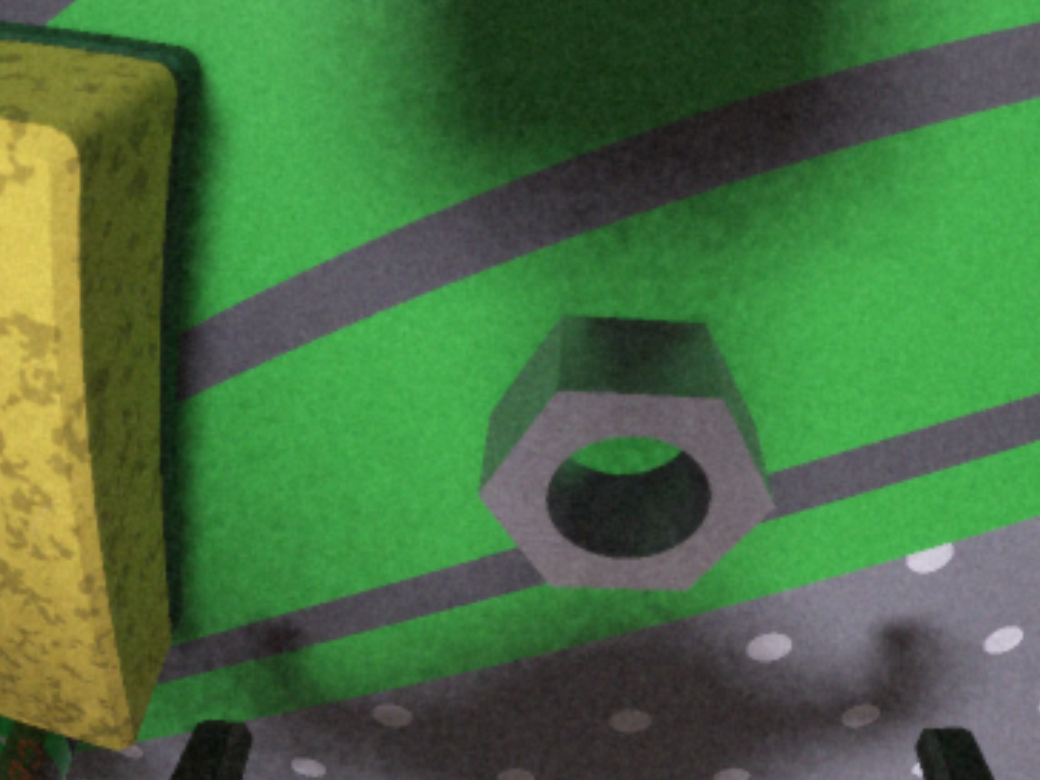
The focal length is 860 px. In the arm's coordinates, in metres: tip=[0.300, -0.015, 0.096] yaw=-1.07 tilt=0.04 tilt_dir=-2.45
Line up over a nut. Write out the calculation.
Nut: pixel (638, 510)
Where the gripper would land: (584, 599)
Error right in the picture ≈ 0.009 m
Error up in the picture ≈ 0.028 m
Picture right, in the arm's axes = (cos(yaw), sin(yaw)) = (cos(-1.07), sin(-1.07)) = (0.480, -0.877)
Picture up, in the arm's axes = (-sin(yaw), cos(yaw)) = (0.877, 0.480)
Move = error right × picture right + error up × picture up = 0.009 × (0.480, -0.877) + 0.028 × (0.877, 0.480) = (0.029, 0.006) m
New position = tip + move = (0.300, -0.015) + (0.029, 0.006) = (0.329, -0.009) m
Distance to move = √(0.029² + 0.006²) = 0.030 m
Lined up already (within 0.02 m)? 0.030 ≥ 0.02, so no
